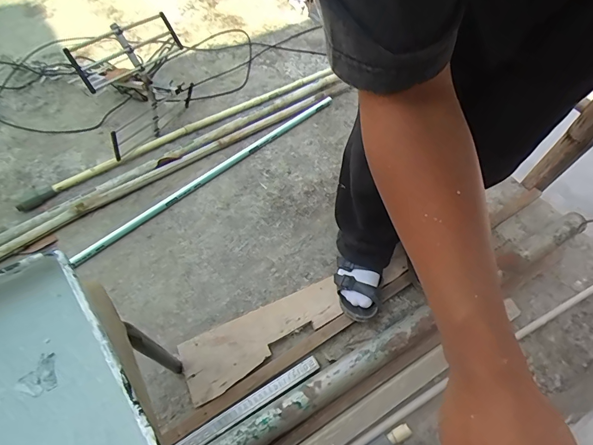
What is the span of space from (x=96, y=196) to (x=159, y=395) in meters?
0.595

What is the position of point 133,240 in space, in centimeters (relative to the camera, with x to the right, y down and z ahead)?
(-44.7, 4.9, 100.0)

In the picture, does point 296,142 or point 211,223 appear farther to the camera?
point 296,142

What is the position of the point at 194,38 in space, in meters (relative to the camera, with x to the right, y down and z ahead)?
(-0.473, -0.856, 1.692)

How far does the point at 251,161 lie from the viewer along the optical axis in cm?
119.6

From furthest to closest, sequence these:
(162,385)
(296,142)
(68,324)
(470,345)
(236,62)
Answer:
(236,62), (296,142), (162,385), (68,324), (470,345)

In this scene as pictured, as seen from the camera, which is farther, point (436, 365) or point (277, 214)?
point (277, 214)

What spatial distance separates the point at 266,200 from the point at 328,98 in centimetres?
53.3

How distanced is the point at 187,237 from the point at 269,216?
0.242 m

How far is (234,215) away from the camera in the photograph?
1.073m

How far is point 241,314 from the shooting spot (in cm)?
89.8

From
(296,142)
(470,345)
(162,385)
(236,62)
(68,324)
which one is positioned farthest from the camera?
(236,62)

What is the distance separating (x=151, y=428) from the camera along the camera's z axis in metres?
0.288

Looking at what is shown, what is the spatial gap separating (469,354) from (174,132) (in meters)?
1.184

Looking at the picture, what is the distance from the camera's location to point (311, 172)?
3.871 ft

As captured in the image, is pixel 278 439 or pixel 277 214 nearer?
pixel 278 439

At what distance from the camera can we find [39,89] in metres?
1.337

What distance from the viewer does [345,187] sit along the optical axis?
895mm

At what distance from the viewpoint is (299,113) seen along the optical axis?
132.3 centimetres

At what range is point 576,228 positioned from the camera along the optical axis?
3.345ft

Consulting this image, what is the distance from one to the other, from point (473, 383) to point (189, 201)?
95.8cm

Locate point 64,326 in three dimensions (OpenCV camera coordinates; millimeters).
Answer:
(-223, 100, 350)

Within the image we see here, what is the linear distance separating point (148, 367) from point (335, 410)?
43.2 centimetres
